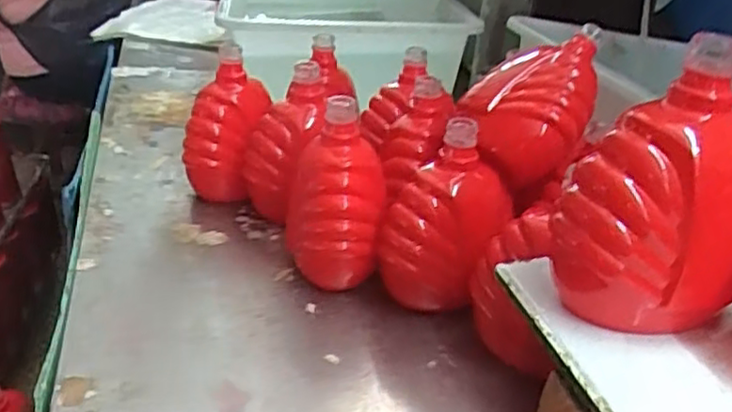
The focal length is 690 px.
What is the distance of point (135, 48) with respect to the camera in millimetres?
1456

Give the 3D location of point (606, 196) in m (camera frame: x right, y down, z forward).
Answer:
(0.137, -0.006, 0.395)

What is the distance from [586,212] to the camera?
39.6 cm

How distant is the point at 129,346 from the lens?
57.8cm

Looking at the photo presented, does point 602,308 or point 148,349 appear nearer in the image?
point 602,308

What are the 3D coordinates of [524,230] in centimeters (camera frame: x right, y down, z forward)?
(12.4, 2.0, 54.4)

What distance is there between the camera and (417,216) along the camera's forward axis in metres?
0.601

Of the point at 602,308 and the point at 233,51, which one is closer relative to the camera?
the point at 602,308

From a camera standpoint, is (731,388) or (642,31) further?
(642,31)

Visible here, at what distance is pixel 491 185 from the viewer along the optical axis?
605 millimetres

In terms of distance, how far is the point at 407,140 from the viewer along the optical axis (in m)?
0.702

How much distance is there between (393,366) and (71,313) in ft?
0.947

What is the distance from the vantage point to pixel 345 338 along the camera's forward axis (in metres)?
0.605

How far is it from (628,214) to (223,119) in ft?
1.639

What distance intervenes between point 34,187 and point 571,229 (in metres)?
1.488

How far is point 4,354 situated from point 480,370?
3.857 feet

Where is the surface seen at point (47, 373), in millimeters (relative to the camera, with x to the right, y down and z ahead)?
(-244, 129, 531)

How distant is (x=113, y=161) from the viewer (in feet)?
3.030

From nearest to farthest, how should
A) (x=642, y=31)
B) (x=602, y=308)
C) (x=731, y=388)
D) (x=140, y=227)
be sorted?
(x=731, y=388) → (x=602, y=308) → (x=140, y=227) → (x=642, y=31)

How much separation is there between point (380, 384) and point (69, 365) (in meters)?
0.247

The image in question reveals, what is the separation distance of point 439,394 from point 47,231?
4.551 feet

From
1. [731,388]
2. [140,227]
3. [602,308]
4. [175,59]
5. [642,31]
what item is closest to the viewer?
[731,388]

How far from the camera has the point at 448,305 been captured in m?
0.632
